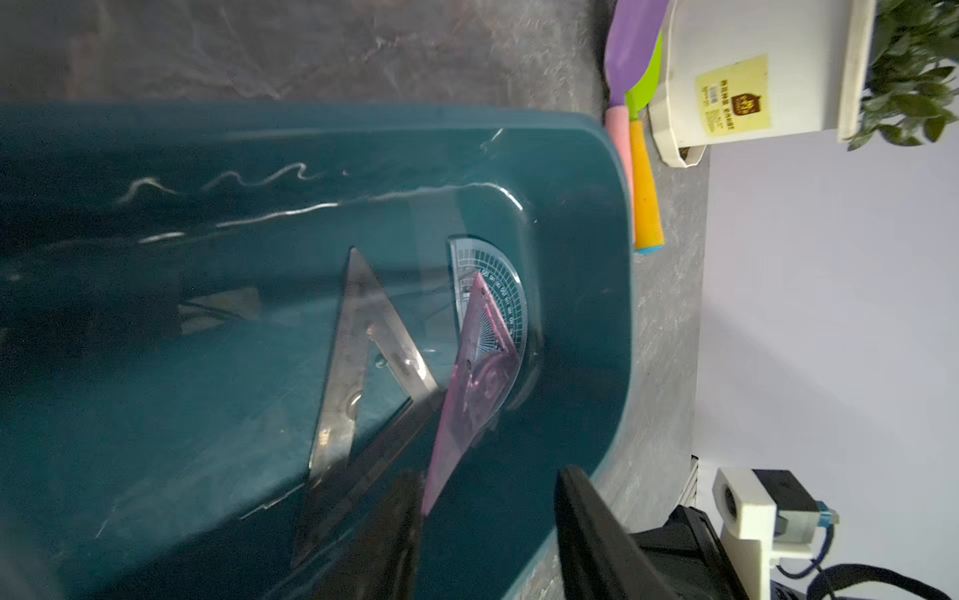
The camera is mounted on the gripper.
[request] I need to point straight at the bluish protractor at pixel <505, 280>. How much left/right, how much up/down? Tell me briefly.
[reply] Move 0.5 in to the right and 0.2 in up.
[request] Exercise: find the lateral displacement from the fingertips to the purple triangle at pixel <478, 395>. Tell me briefly.
[reply] About 0.1 in to the left, I think.
[request] Say whether the arm needs to shift left or right to align with the brown triangle at pixel <352, 373>. Tell me briefly.
[reply] Confirmed: left.
[request] Along the line the hand is pointing, how far ahead of the fingertips does the brown triangle at pixel <352, 373> lie? Tell me briefly.
[reply] The brown triangle at pixel <352, 373> is 1.9 in ahead.
[request] After going 5 in forward, am I still short of the purple triangle at pixel <478, 395>?
[reply] No.
[request] Depth of the bluish protractor at pixel <505, 280> from the viewer? Tell me briefly.
[reply] About 7.9 in.
